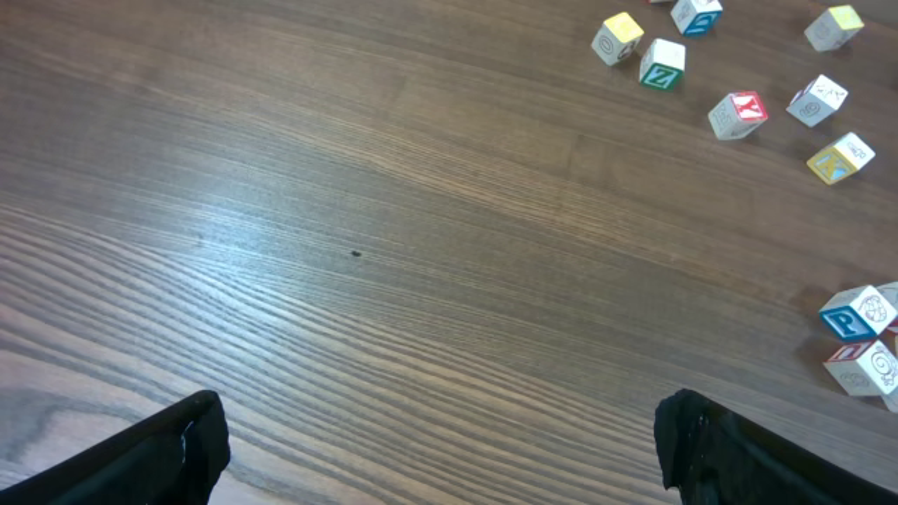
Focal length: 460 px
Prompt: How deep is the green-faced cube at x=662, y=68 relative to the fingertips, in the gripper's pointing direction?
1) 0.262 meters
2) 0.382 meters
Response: 2) 0.382 meters

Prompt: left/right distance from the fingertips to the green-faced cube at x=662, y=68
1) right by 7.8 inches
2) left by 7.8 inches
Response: 1) right by 7.8 inches

